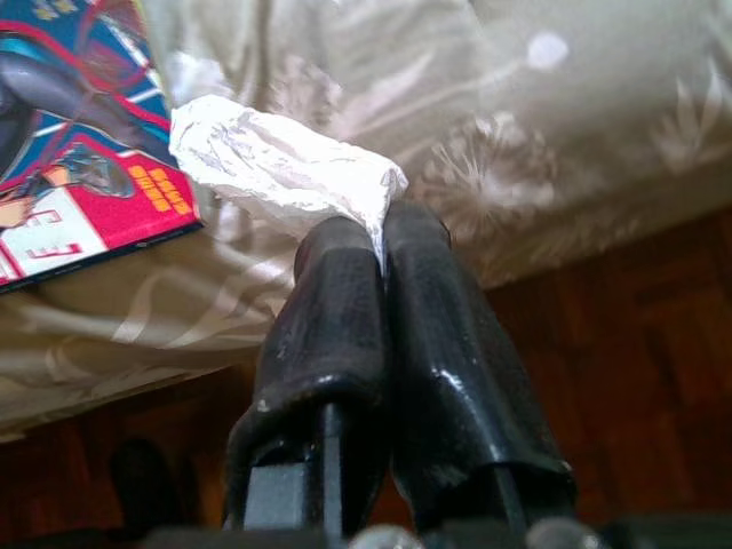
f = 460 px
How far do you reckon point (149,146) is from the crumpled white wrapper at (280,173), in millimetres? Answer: 166 mm
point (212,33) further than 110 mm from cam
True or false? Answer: true
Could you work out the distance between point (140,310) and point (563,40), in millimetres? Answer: 288 mm
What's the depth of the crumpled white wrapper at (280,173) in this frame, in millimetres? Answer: 104 mm
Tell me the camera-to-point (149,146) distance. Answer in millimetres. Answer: 236 mm
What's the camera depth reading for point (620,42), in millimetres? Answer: 257 mm
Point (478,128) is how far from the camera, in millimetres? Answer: 265 mm
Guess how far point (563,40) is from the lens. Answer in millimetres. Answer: 255 mm
